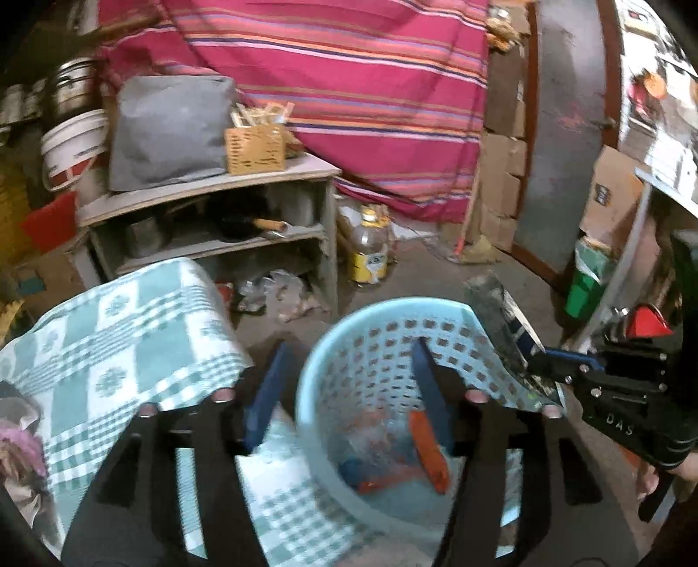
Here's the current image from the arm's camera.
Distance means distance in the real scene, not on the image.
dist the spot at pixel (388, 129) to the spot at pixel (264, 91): 0.540 metres.
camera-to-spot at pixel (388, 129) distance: 1.024 metres.
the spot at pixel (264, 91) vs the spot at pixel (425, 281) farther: The spot at pixel (425, 281).
